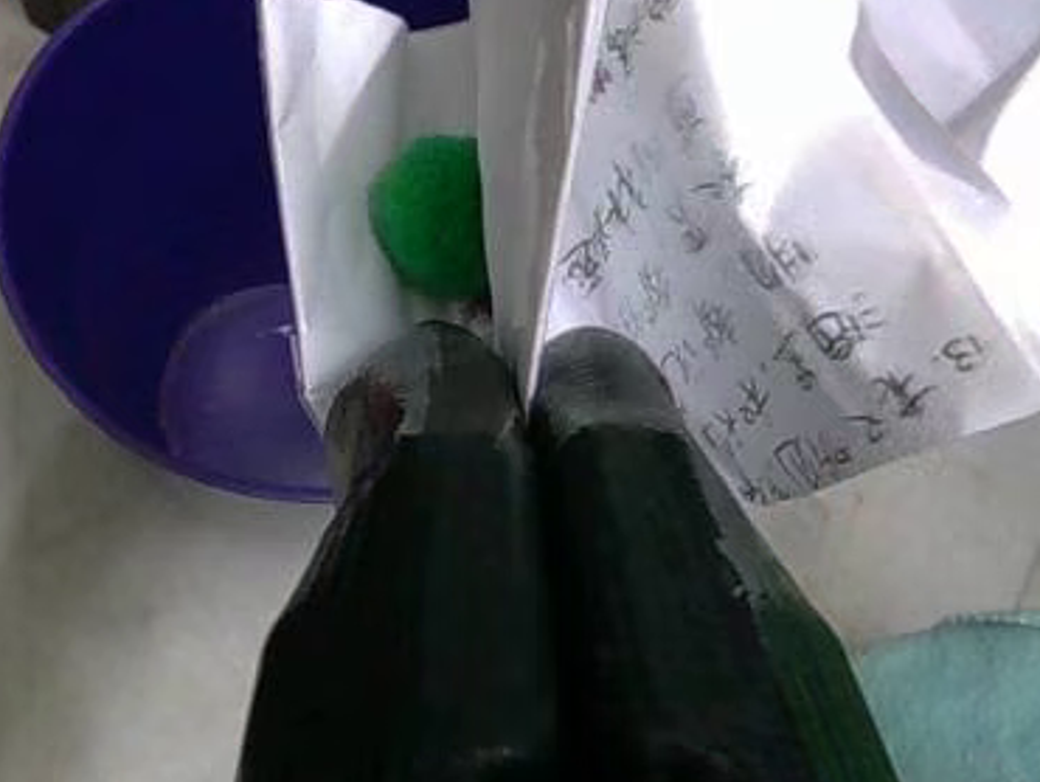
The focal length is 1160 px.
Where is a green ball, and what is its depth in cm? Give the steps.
Pixel: (428, 192)
Edges: (420, 139), (432, 296)
Apparent size = √((432 - 420)² + (296 - 139)²) = 157 px
True size ≈ 1.7 cm
Depth = focal length × true size / apparent size = 1160 × 1.7 / 157 = 12.6 cm
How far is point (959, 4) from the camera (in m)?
0.125
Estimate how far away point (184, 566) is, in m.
0.751
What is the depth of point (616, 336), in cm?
11.1
